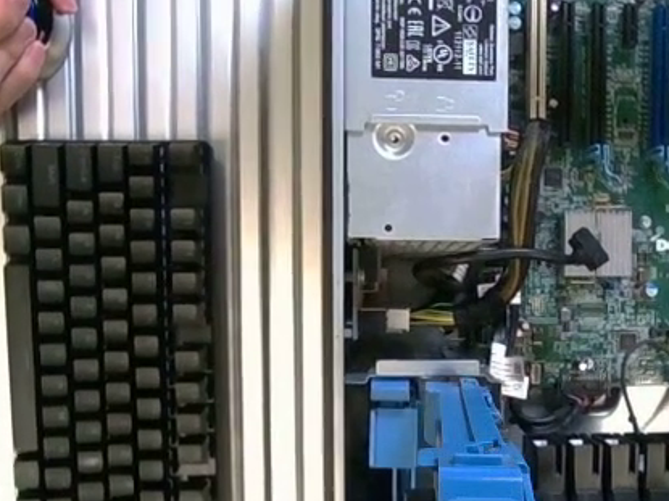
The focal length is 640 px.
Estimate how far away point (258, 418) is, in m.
0.423
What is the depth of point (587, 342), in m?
0.419
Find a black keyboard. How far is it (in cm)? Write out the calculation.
Position in the image: (105, 232)
Endpoints: (13, 410), (213, 402)
Size in the image = √((213 - 13)² + (410 - 402)²) = 200 px
Physical size ≈ 11.9 cm
Depth = focal length · physical size / size in the image = 640 · 11.9 / 200 = 38.1 cm
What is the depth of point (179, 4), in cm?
40.7
